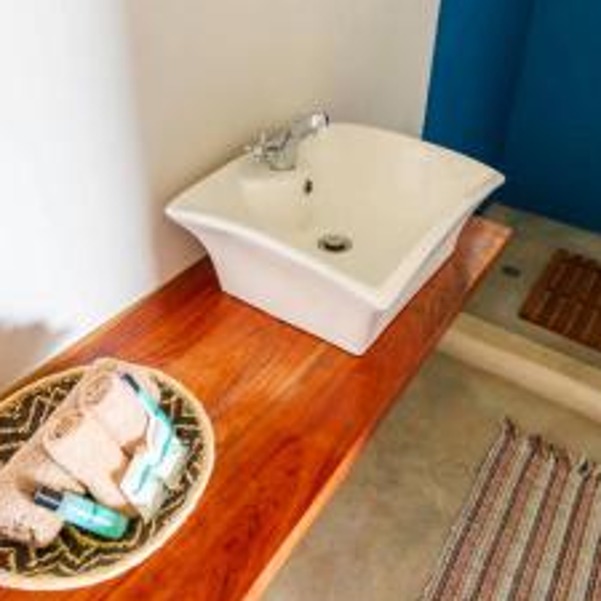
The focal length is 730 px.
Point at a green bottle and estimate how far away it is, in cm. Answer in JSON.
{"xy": [84, 514], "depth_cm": 74.3}
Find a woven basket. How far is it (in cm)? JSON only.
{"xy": [70, 543], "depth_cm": 76.2}
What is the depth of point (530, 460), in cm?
177.4
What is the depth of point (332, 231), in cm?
125.1
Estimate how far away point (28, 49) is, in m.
0.81
